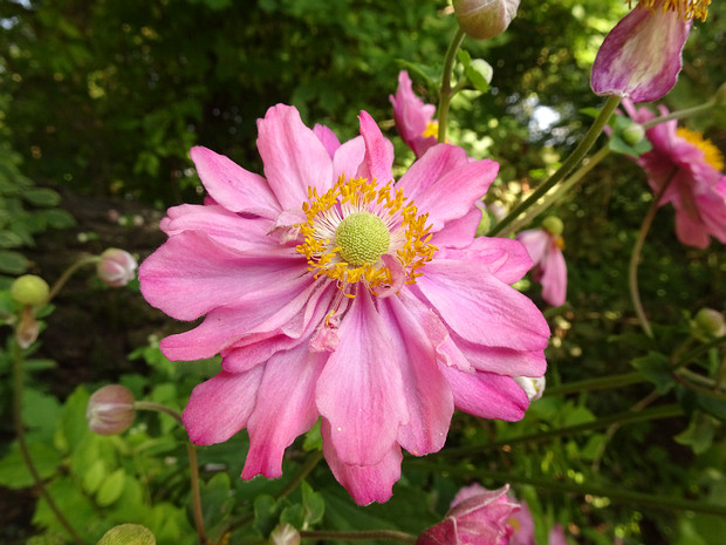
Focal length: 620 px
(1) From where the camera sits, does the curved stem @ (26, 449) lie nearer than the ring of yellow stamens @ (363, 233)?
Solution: No
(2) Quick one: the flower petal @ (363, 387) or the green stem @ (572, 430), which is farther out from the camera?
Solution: green stem
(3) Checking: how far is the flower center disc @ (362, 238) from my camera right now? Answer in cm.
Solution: 11
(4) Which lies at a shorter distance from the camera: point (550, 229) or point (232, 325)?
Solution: point (232, 325)
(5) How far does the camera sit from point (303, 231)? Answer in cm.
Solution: 11
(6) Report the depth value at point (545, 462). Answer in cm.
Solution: 22
